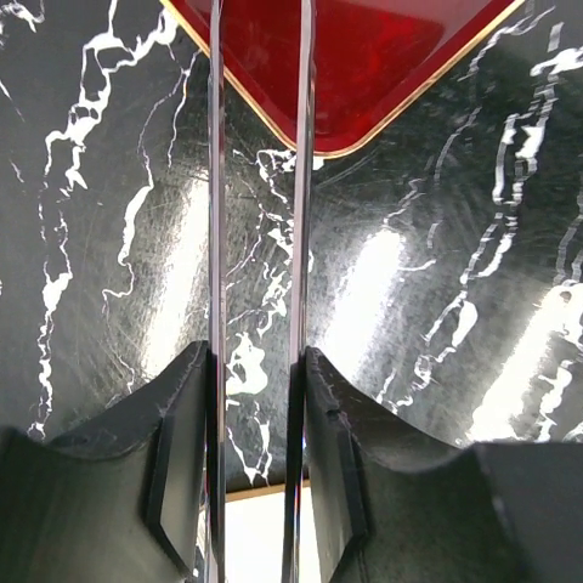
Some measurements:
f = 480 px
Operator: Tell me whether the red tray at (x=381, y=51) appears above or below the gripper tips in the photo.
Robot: The red tray at (x=381, y=51) appears above the gripper tips in the photo.
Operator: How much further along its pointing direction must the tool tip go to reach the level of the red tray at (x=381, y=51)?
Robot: The red tray is 15.7 centimetres ahead.
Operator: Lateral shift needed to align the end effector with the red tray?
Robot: 5.8 centimetres right to line up with the red tray.
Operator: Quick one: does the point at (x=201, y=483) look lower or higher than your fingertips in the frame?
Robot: In the frame, the point at (x=201, y=483) appears lower than the fingertips.
